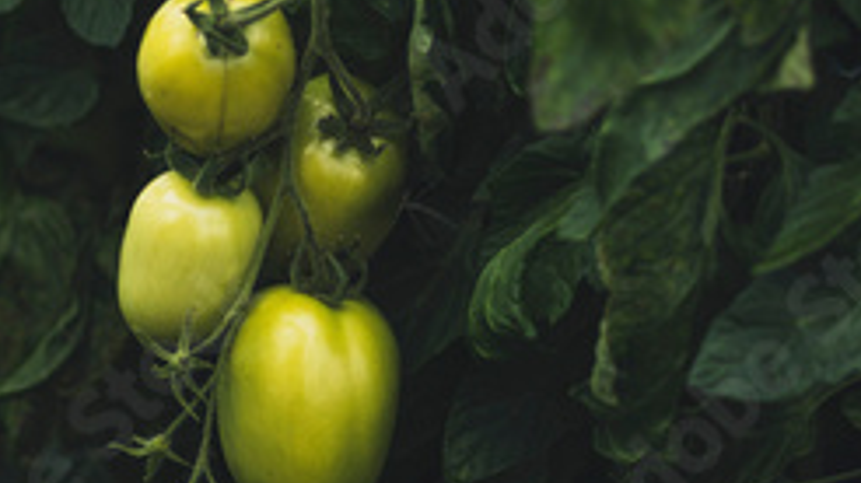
Operator: The unripe tomato cluster @ (218, 243) from the ripening tomato @ (309, 404), distance in metres? Roughly is fine.
Robot: Approximately 0.06 metres
Operator: what depth is pixel (96, 71) at
(Unit: metres) Roughly is fine.
Robot: Approximately 0.99 metres
Operator: Kindly provide the distance between pixel (512, 292) and the serrated green leaf @ (652, 288). (Unit: metres) Roughly is fine.
Robot: Approximately 0.08 metres
Operator: How far from the camera would you say the ripening tomato @ (309, 404) is in metres? Roughly is fine.
Robot: Approximately 0.80 metres
